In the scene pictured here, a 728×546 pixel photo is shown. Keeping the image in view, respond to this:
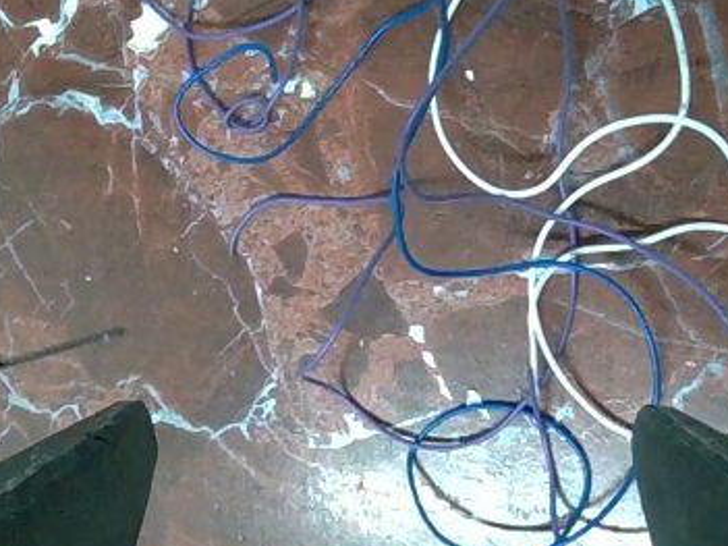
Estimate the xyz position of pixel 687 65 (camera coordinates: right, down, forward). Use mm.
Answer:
(87, -56, 218)

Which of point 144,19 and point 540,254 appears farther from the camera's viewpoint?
point 144,19

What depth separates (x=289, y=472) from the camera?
30.3 cm

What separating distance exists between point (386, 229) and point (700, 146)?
9.9 centimetres

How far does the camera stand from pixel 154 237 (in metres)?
0.316

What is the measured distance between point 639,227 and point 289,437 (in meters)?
0.147

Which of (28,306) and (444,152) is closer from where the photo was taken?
(444,152)

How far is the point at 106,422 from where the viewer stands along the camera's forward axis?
133mm

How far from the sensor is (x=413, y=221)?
0.865 ft

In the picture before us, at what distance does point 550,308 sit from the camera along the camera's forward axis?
0.807 ft

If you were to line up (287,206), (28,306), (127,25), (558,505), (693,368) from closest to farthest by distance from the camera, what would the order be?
1. (693,368)
2. (558,505)
3. (287,206)
4. (127,25)
5. (28,306)

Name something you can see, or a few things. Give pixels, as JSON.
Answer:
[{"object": "wires", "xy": [538, 198]}]

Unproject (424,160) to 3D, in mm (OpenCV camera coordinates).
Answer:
(19, -35, 258)

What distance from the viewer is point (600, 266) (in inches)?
9.31

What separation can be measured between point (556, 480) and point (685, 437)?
13.5 centimetres

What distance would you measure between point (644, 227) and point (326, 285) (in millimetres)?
108

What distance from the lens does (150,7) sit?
0.296 metres

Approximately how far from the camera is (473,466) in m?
0.267
